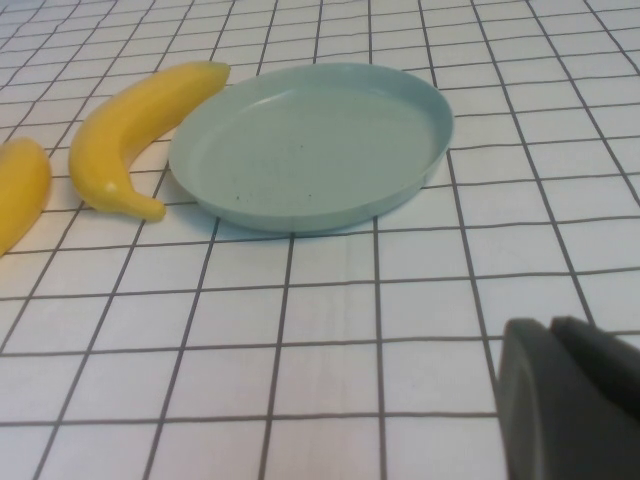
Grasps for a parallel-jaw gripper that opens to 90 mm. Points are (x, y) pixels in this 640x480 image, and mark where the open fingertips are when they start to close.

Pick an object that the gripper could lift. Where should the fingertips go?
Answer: [[378, 182], [451, 211]]

